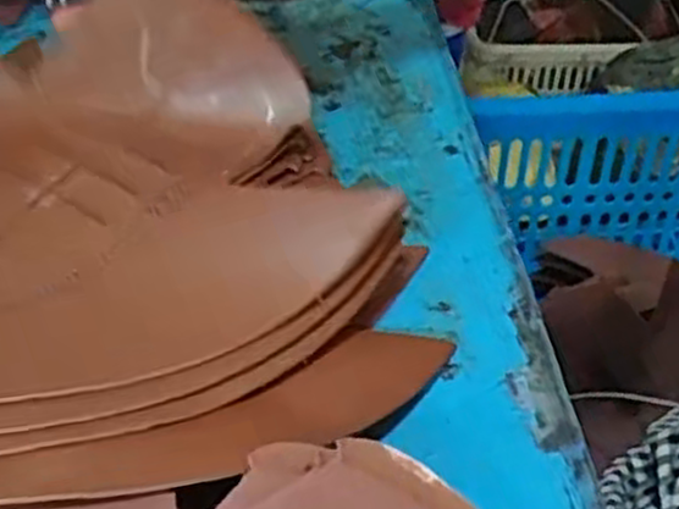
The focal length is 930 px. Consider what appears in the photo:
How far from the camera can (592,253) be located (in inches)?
32.31

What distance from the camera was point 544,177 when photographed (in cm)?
83.1

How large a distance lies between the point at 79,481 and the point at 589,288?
635mm

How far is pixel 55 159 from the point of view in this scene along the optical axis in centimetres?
30.3

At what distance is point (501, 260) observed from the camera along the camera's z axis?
31.4 cm

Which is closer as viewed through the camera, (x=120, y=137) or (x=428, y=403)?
(x=428, y=403)

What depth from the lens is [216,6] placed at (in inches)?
12.93

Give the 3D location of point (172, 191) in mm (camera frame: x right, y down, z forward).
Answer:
(-53, -20, 291)

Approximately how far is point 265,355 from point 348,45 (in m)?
0.190

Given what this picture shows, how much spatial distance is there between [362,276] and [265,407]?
50 millimetres

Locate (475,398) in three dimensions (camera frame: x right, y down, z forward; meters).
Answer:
(0.040, 0.043, 0.273)

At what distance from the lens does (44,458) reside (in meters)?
0.230

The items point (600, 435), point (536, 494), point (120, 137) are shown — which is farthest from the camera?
point (600, 435)

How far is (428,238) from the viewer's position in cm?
32.1

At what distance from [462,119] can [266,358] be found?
15.4 centimetres

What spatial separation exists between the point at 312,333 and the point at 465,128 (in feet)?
0.438

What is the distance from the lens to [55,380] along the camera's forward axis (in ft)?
0.811

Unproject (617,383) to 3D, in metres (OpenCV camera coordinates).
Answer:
(0.203, 0.095, 0.683)

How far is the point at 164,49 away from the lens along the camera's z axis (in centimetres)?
32.1

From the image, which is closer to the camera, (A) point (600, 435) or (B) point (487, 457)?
(B) point (487, 457)

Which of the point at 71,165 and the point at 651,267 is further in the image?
the point at 651,267

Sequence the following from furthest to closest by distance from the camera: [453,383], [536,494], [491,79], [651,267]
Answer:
[491,79], [651,267], [453,383], [536,494]

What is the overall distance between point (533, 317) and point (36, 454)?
15.7cm
